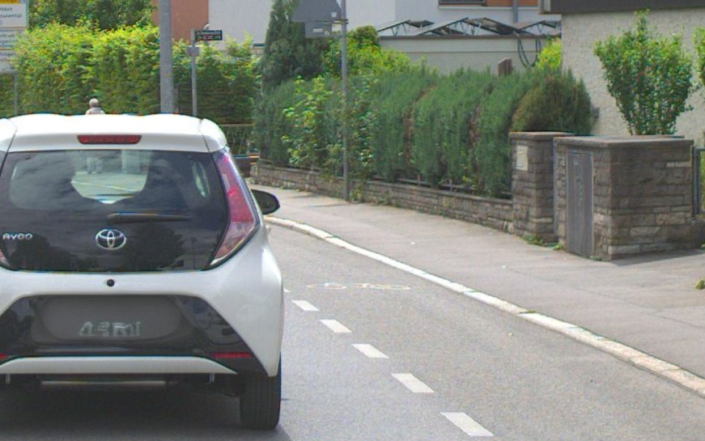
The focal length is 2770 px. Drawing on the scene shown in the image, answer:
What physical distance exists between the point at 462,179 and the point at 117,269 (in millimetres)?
23660

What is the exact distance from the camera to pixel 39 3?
78.3m

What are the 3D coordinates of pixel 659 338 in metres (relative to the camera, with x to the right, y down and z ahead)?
(1.98, 0.76, 18.06)

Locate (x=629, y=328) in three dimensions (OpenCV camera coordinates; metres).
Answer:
(1.86, 0.72, 18.78)

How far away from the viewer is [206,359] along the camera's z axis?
12014 millimetres

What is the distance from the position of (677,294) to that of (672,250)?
4819 mm

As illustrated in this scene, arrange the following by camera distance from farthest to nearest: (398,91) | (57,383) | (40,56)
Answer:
(40,56) > (398,91) > (57,383)

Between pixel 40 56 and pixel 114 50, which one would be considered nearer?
pixel 114 50

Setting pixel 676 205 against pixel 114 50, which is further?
pixel 114 50

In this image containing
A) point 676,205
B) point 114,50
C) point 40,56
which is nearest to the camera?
point 676,205

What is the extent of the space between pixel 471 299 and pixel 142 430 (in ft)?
31.3

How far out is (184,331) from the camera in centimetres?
1213

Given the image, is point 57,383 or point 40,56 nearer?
point 57,383

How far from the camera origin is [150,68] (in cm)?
6342

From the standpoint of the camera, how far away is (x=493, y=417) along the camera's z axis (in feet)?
45.4

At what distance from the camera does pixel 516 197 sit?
32720mm

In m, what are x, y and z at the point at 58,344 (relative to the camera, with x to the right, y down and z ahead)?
(-1.28, 0.54, 12.03)

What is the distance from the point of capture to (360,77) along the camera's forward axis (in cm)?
4546

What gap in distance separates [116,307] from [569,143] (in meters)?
18.0

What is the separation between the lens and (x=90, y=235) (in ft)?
39.6

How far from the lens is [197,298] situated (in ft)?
39.7

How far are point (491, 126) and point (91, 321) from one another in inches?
863

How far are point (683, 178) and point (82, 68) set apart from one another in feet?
151
